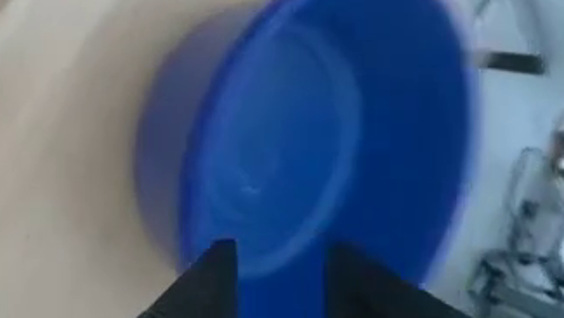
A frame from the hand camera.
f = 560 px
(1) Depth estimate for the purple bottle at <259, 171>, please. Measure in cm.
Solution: purple bottle not visible
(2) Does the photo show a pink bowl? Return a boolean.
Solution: false
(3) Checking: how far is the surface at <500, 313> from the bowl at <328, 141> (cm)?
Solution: ~258.5 centimetres
